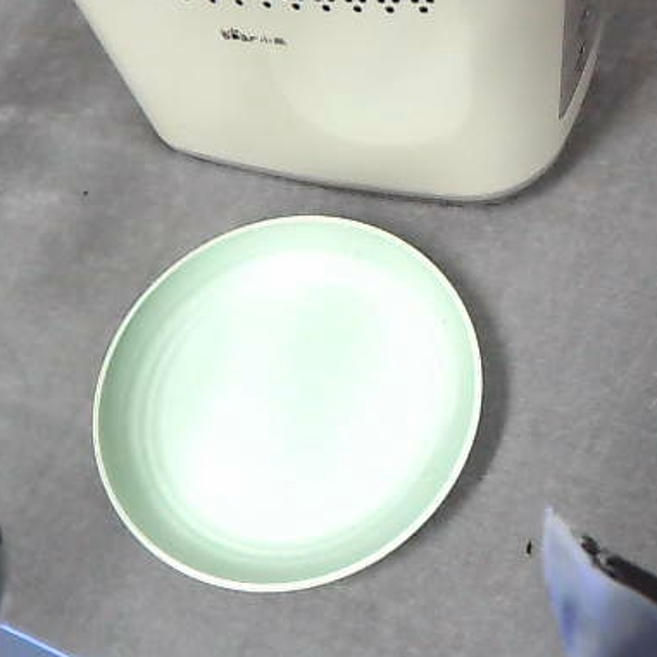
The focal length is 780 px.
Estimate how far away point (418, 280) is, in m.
0.393
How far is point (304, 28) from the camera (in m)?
0.323
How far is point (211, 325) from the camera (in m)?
0.429
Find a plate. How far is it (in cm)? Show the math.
Pixel: (290, 388)
Edge pixels: (145, 545), (428, 262)
Size in the image = sqrt((428 - 145)^2 + (545 - 262)^2) = 400 px
Physical size: about 19.7 cm
Depth = focal length * physical size / size in the image = 780 * 19.7 / 400 = 38.4 cm
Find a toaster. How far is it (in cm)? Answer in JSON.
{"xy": [394, 88], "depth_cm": 34.1}
